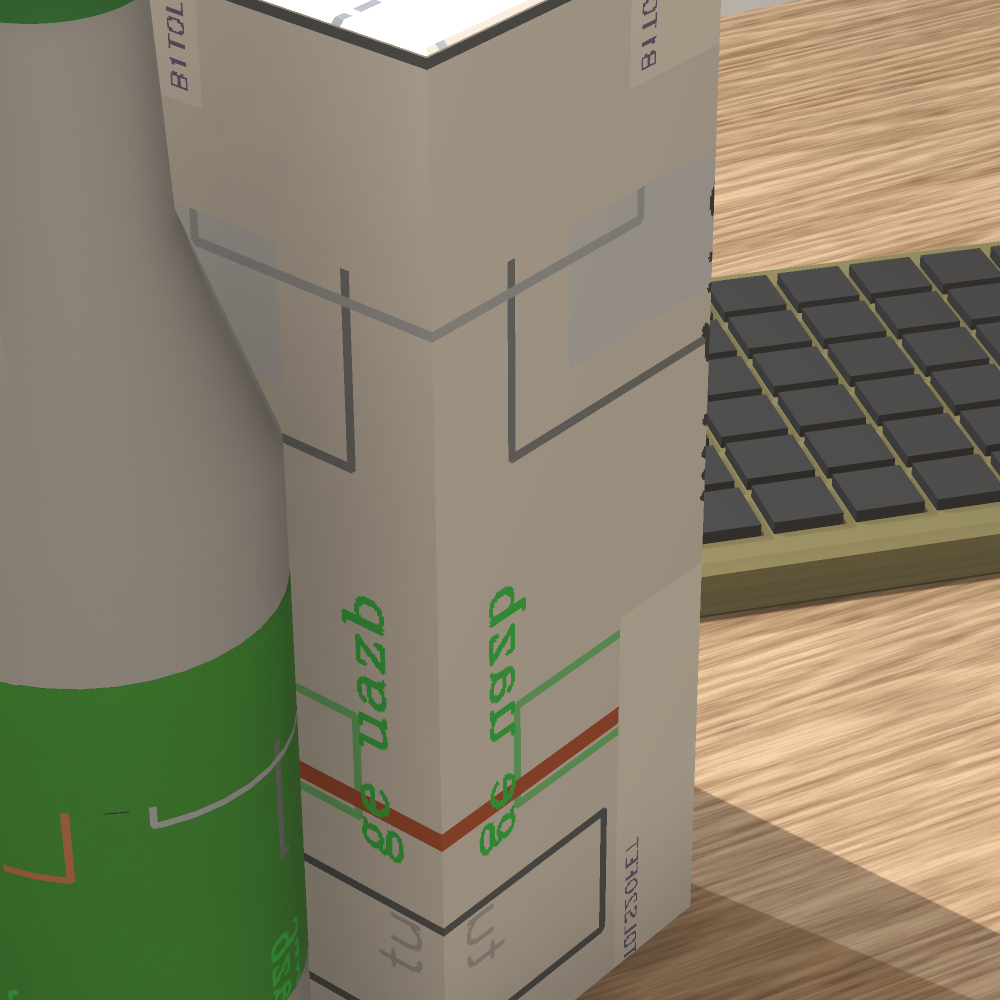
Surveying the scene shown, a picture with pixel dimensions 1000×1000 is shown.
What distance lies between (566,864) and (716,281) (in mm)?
257

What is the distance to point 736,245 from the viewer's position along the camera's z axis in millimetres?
830

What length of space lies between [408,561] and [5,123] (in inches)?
4.10

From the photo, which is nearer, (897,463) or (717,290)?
(897,463)

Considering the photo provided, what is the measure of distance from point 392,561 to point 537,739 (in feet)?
0.171

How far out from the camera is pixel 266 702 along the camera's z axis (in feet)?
1.575

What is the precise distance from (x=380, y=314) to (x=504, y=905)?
12.1 centimetres

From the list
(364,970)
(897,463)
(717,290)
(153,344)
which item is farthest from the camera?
(717,290)

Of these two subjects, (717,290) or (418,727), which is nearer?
(418,727)

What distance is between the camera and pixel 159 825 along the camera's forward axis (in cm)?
47.5

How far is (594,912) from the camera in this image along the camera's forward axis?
22.30 inches

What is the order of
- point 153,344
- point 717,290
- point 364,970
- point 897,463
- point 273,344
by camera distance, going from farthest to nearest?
point 717,290
point 897,463
point 364,970
point 273,344
point 153,344

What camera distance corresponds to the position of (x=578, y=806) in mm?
549

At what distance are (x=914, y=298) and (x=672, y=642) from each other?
0.237 meters

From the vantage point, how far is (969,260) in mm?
785

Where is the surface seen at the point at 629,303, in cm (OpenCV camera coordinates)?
(2.1, -3.2, 50.6)

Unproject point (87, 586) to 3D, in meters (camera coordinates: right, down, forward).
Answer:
(-0.060, 0.012, 0.450)

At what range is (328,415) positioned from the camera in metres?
0.491

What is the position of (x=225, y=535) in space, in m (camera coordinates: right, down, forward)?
(-0.040, 0.005, 0.457)

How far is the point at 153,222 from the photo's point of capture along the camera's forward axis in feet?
1.455

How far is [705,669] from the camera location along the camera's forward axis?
2.175ft

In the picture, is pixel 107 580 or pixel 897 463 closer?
pixel 107 580

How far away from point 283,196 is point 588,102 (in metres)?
0.049
